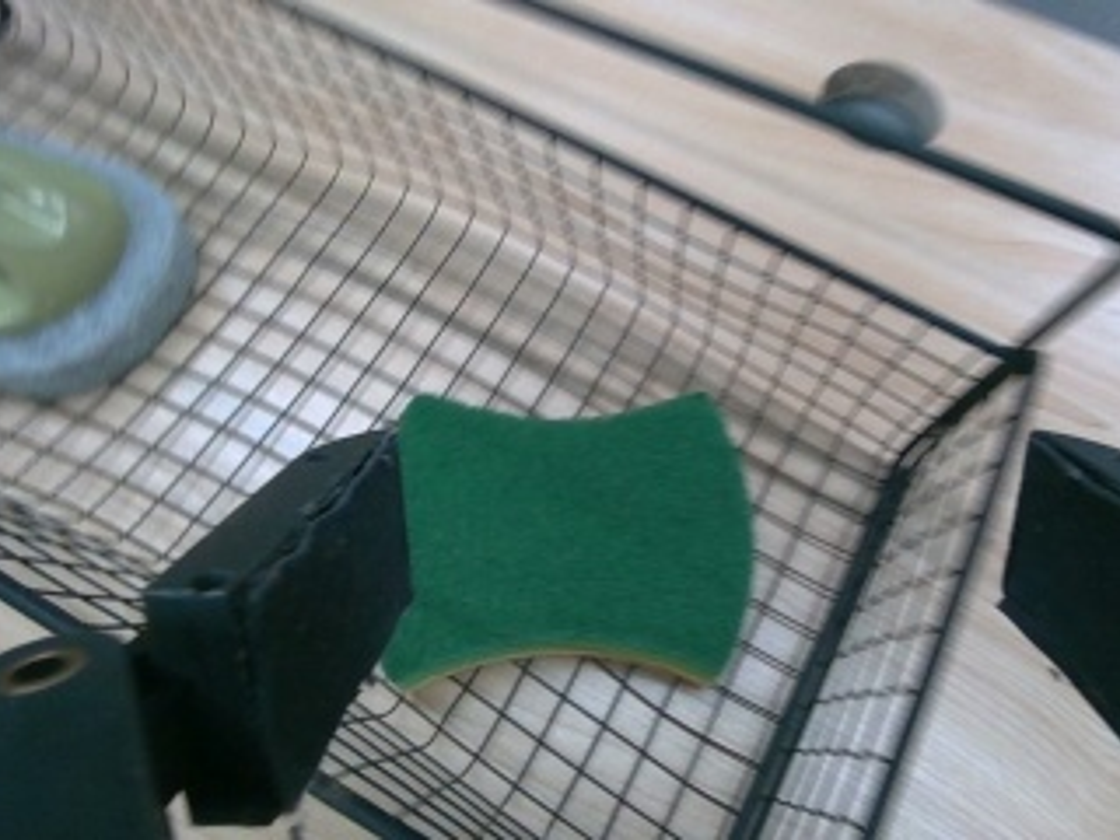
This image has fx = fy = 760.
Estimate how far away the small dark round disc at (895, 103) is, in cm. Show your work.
Actual size: about 4.9 cm
Edge pixels: (827, 81), (943, 120)
Size in pixels = sqrt((943 - 827)^2 + (120 - 81)^2) = 122 px
Depth = focal length * actual size / size in pixels = 760 * 4.9 / 122 = 30.5 cm
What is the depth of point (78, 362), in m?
0.218
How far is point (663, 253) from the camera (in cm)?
26.4
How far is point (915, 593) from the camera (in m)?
0.221
